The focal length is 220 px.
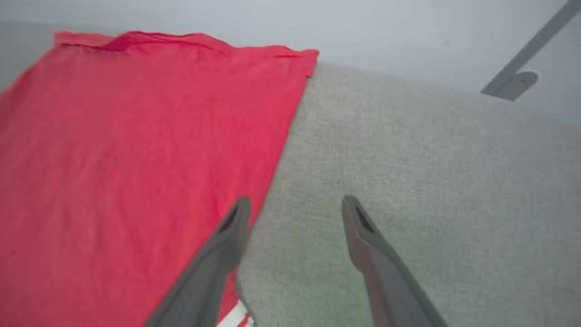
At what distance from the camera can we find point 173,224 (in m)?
0.19

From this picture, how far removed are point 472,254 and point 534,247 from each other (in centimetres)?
6.1

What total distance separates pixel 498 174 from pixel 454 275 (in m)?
0.11

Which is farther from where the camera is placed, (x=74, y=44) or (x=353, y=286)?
(x=74, y=44)

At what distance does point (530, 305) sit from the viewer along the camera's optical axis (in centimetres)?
16.3

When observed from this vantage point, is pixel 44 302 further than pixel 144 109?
No

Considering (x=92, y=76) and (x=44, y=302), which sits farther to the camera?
(x=92, y=76)

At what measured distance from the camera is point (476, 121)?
22.9 cm

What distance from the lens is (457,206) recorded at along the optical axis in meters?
0.19

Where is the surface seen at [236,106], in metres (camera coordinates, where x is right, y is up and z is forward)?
(-0.058, 0.062, 0.247)

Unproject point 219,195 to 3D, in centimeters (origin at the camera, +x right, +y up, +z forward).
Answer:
(-6.4, -3.0, 20.2)

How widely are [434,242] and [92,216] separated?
0.987 feet

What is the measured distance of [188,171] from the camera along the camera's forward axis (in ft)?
0.70

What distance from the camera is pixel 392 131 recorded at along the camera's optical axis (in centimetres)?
22.5

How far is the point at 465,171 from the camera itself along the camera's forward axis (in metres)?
0.21

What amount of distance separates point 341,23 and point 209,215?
0.33 m

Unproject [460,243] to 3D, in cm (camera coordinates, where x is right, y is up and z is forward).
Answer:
(14.3, -6.7, 18.2)

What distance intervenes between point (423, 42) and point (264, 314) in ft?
1.32

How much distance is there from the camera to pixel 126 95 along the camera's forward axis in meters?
0.25

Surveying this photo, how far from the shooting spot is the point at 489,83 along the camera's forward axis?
370 mm

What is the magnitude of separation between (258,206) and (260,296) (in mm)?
70
